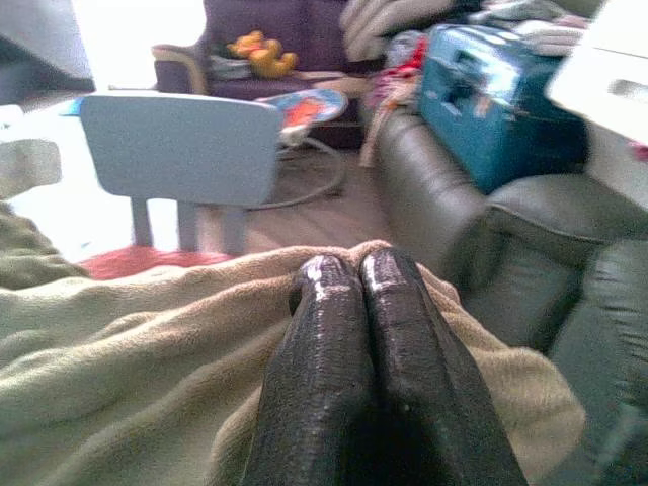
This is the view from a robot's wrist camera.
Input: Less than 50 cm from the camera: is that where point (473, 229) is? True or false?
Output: False.
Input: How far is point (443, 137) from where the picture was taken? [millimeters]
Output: About 1068 mm.
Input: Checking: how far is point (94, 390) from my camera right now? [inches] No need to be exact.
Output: Point (94, 390) sits about 4 in away.
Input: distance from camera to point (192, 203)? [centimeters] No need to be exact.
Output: 79 cm.
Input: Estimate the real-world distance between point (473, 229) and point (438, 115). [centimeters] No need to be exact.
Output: Roughly 42 cm.
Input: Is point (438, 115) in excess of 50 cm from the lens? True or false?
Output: True.
